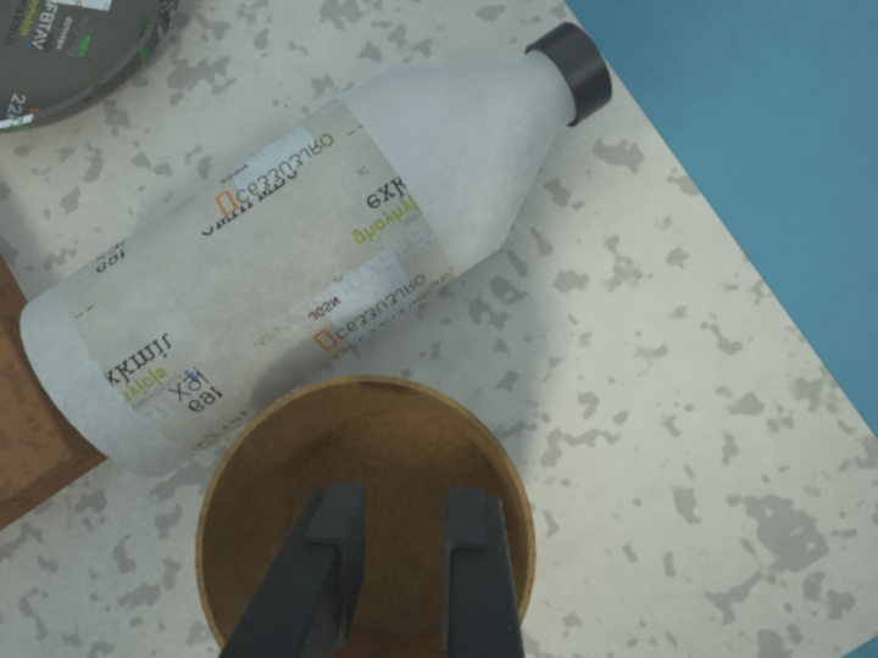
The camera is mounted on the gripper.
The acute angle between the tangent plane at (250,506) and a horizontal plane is 87 degrees.
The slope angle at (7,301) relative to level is 90 degrees.
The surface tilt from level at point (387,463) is 0 degrees.
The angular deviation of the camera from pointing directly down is 11 degrees.
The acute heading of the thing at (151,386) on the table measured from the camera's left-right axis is 34 degrees.
